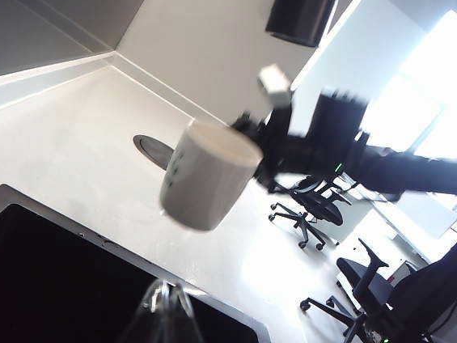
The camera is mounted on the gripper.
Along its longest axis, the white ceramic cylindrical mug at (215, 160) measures 12.1 centimeters.
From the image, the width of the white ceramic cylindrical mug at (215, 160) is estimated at 8.2 centimeters.
